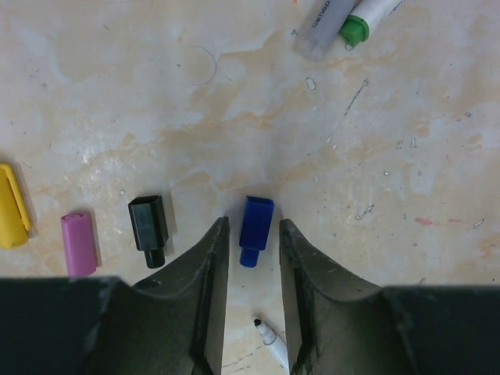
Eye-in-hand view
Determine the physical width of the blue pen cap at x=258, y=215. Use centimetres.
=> 1.3
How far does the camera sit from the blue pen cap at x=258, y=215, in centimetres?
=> 14.2
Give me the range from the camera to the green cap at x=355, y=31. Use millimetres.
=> 125
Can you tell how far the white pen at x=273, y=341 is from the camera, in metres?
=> 0.164
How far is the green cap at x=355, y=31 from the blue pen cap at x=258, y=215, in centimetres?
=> 8.8
